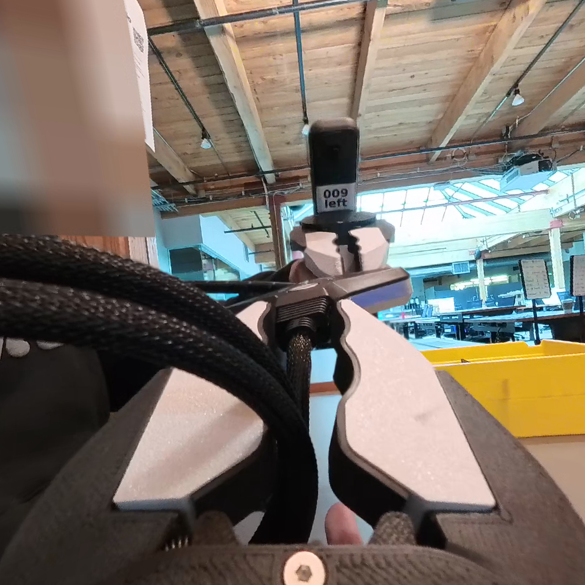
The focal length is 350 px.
depth of the switch at column 366, row 286
=> That's 16.4cm.
depth of the point at column 406, row 29
=> That's 341.3cm.
depth of the yellow bin at column 530, row 391
=> That's 42.0cm.
depth of the point at column 141, row 450
=> That's 7.0cm.
depth of the point at column 316, row 271
=> That's 26.8cm.
